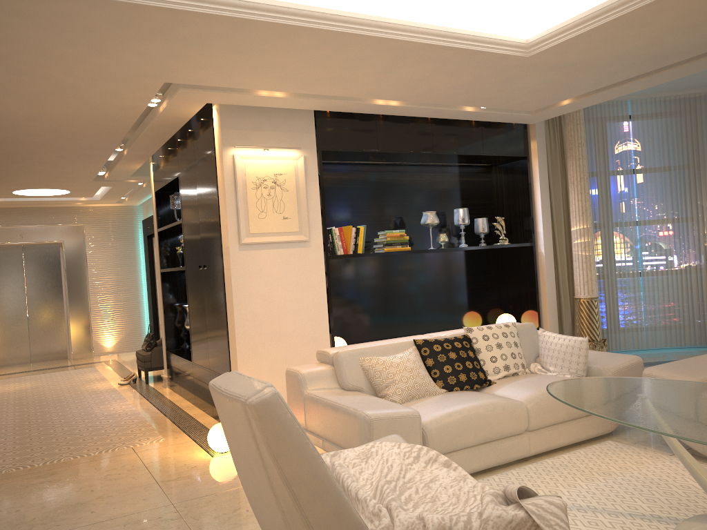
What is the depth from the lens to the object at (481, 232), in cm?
661.5
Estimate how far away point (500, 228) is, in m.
6.361
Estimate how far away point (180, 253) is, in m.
6.890
